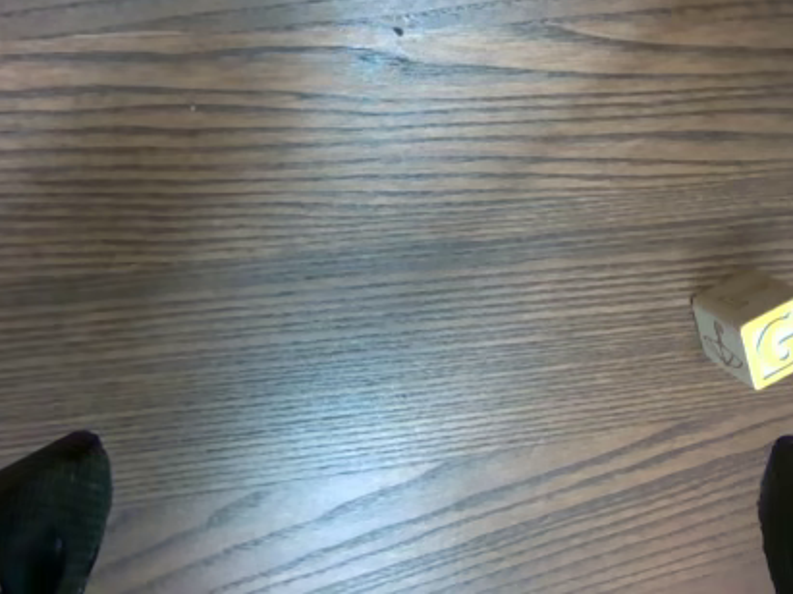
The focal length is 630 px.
Is the pale picture block located at x=753, y=313 left or right of the gripper, and by how much?
Answer:
12.0 cm right
How far is the pale picture block located at x=753, y=313 beyond where the jaws currently end, along the gripper axis?
Answer:
Approx. 12.4 cm
